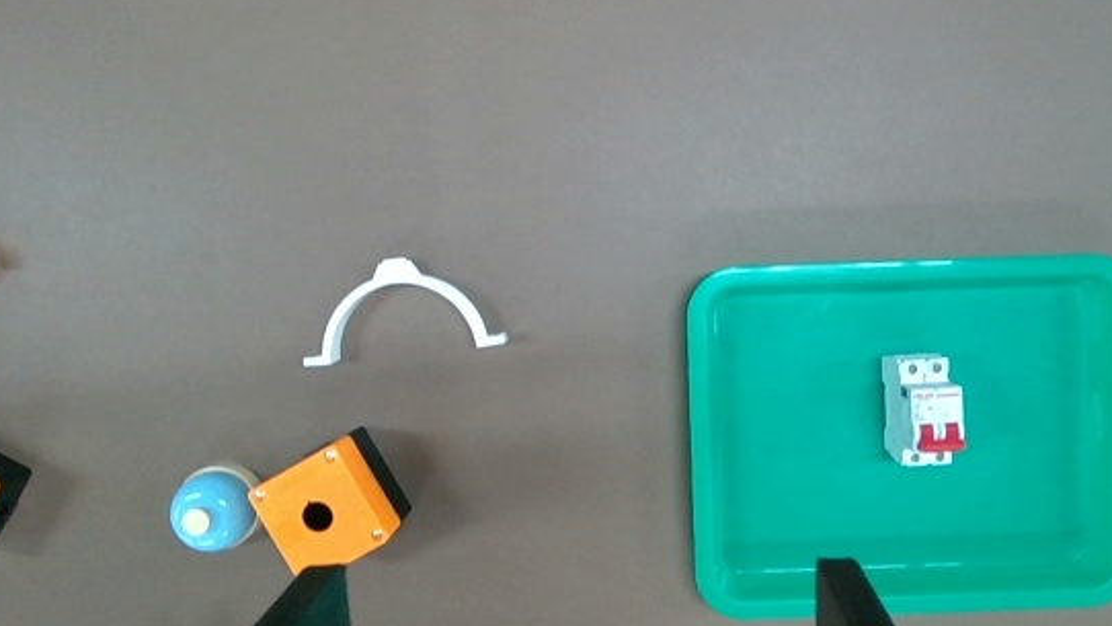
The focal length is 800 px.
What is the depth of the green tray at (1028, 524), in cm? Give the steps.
Physical size ≈ 26.2 cm
Edges: (911, 262), (923, 611)
Size in the image = √((923 - 911)² + (611 - 262)²) = 349 px
Depth = focal length · physical size / size in the image = 800 · 26.2 / 349 = 60.1 cm
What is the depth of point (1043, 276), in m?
0.585
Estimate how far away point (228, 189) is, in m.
0.600
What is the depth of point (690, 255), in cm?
60.3
